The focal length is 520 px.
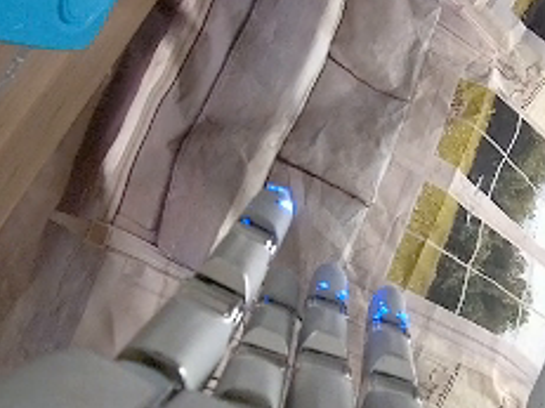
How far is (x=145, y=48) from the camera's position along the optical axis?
0.753m

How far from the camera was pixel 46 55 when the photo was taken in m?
0.510

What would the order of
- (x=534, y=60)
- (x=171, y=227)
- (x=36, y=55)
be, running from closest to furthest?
(x=36, y=55), (x=171, y=227), (x=534, y=60)

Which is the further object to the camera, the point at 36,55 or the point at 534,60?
the point at 534,60

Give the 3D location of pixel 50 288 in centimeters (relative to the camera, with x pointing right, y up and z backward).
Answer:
(-25.0, -9.7, -66.5)

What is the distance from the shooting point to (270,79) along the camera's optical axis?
80.5 centimetres

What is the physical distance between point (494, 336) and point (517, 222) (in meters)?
0.195

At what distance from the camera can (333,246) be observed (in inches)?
30.06

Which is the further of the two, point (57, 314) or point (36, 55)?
point (57, 314)

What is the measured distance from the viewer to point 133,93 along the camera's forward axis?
73.4 cm

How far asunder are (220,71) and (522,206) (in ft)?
1.713

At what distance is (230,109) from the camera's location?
0.799 metres

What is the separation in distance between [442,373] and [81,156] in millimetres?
556

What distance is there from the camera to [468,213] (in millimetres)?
789

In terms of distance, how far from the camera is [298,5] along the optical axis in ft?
2.703

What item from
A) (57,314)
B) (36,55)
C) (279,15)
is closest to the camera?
(36,55)

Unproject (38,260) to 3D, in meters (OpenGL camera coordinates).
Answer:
(-0.263, -0.068, -0.675)

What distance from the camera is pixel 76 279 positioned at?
2.187 feet

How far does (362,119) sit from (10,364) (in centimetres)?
54.8

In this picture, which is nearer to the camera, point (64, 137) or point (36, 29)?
point (36, 29)

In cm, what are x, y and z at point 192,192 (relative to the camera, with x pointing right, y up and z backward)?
(-10.1, 0.9, -76.1)

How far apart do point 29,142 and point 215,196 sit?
234 mm

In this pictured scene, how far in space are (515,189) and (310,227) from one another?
368 millimetres
